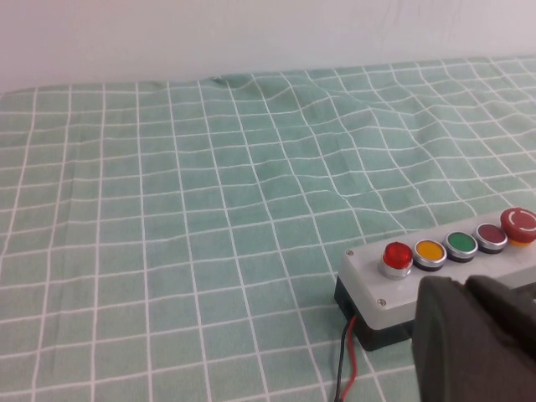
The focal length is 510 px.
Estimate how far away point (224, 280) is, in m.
0.519
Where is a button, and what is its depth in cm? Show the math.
Location: (430, 255)
Opposite edges: (414, 255), (445, 255)
Size in the image = 445 − 414 = 31 px
Actual size ≈ 2.8 cm
Distance = focal length × actual size ÷ size in the image = 510 × 2.8 ÷ 31 = 46.1 cm
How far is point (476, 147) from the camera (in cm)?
69.8
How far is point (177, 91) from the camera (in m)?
0.786
